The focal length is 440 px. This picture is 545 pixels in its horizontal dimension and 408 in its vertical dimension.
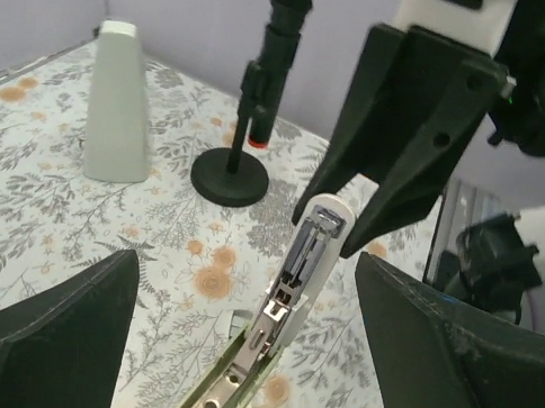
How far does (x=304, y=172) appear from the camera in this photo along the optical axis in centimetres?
70.9

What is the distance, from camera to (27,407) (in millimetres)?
74

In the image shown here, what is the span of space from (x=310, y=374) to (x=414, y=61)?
345 millimetres

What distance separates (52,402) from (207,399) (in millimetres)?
164

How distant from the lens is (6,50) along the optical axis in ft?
2.31

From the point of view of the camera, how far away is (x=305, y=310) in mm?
260

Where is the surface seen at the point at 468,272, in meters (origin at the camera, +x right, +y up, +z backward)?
(0.220, -0.077, -0.502)

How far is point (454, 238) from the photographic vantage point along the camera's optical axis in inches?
27.13

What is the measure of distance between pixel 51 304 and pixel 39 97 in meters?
0.69

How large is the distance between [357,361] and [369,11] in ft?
1.67

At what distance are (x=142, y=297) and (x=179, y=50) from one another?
1.815 ft

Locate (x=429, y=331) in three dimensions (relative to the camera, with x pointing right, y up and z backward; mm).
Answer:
(32, -26, -91)

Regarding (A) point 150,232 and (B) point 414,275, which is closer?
(A) point 150,232

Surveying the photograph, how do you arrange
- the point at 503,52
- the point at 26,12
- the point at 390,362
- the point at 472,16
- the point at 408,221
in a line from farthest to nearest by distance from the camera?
the point at 26,12, the point at 503,52, the point at 408,221, the point at 472,16, the point at 390,362

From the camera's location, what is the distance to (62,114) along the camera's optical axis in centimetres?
66.4

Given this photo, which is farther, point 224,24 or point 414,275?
point 224,24

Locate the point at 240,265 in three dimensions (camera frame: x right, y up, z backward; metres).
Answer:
(-0.040, -0.077, -0.549)

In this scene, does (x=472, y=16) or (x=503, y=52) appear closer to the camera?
(x=472, y=16)

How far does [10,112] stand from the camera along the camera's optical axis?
63.8 centimetres

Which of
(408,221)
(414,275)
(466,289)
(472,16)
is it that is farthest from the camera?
(414,275)

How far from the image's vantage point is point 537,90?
0.32 metres

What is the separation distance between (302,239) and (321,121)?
1.984ft

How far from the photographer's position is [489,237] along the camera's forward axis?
497 millimetres
